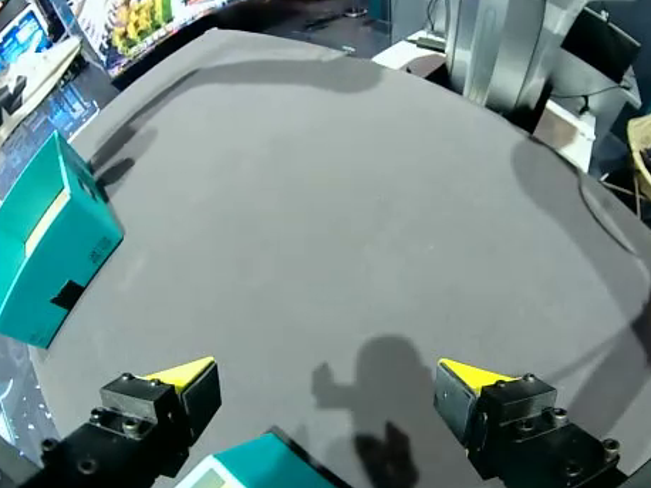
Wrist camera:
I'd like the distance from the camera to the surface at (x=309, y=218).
It's 40.7 centimetres away.

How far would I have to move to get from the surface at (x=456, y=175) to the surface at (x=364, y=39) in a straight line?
Best guess: 233.3 centimetres.

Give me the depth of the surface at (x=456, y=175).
40.7 centimetres or so.

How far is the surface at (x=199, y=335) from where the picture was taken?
Roughly 35.3 centimetres from the viewpoint.

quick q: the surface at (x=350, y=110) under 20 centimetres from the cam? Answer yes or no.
No.

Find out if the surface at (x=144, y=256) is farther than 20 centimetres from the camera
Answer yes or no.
Yes.

